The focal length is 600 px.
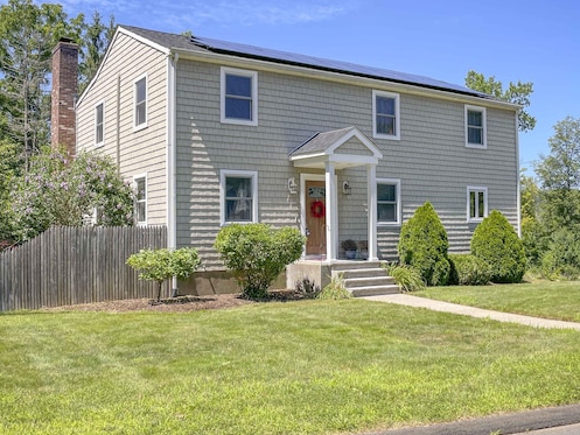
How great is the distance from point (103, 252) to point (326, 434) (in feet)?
32.7

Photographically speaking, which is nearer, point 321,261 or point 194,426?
point 194,426

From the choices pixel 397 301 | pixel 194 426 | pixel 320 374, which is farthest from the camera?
pixel 397 301

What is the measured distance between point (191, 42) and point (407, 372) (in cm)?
1203

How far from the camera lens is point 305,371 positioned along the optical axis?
6667 mm

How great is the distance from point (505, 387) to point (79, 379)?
173 inches

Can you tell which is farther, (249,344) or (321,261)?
(321,261)

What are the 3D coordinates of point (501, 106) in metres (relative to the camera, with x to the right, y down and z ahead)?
(7.24, -3.80, 20.20)

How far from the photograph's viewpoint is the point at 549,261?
25424 mm

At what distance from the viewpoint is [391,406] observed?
5.28 metres

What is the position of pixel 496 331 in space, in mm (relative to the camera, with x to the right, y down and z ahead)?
(3167, 1751, 9123)

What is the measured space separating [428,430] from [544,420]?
1161 mm

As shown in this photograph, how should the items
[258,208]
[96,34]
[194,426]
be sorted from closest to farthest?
[194,426] < [258,208] < [96,34]

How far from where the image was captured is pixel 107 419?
5.00m

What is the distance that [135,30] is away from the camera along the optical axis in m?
16.4

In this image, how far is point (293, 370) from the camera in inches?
264

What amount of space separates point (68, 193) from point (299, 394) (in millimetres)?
11255

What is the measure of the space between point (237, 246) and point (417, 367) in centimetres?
687

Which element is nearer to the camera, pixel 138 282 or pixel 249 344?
pixel 249 344

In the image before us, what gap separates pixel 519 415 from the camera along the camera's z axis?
5164mm

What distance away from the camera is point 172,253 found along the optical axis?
13064 millimetres

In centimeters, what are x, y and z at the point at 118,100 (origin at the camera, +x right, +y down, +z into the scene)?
(-493, -336, 1718)

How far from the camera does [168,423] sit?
15.8 feet
